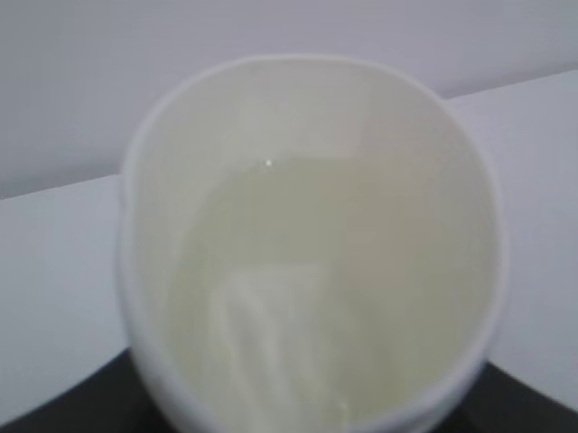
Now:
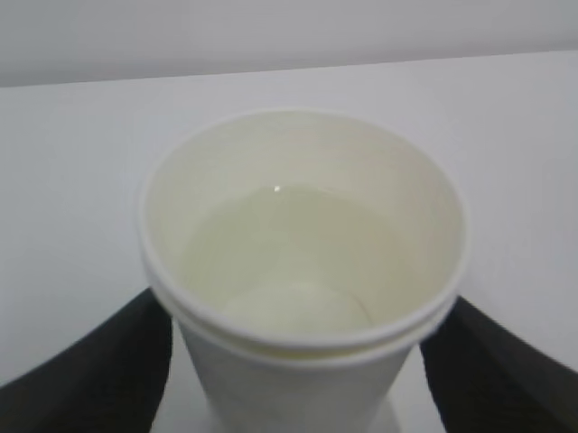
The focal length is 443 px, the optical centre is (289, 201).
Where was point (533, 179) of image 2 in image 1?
[421, 258]
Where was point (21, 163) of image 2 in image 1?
out of view
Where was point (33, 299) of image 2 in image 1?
out of view
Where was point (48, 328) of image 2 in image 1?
out of view
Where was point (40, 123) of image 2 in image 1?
out of view
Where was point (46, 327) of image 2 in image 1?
out of view
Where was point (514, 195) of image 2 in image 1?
[405, 279]
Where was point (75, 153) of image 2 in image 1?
out of view
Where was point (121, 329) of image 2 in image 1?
on the gripper
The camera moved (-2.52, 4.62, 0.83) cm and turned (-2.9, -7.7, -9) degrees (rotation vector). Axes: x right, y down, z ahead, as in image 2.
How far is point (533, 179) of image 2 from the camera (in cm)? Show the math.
Match in image 1: (421, 258)
Lens distortion: small
Corrected for the turn = (421, 258) rotated by (2.9, 7.7, 9) degrees = (478, 263)
Parallax in y = 263 - 179 = 84 px
Pixels from centre = 263 - 201 = 62 px
Depth = (focal length * move down - pixels from centre * move ahead) / parallax = (443 * 4.62 - 62 * 0.83) / 84 = (2046.66 - 51.46) / 84 = 1995.2 / 84 = 23.8 cm
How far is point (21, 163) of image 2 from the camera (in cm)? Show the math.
Match in image 1: out of view, so can't triangulate
Depth by eye ~ 24.3 cm
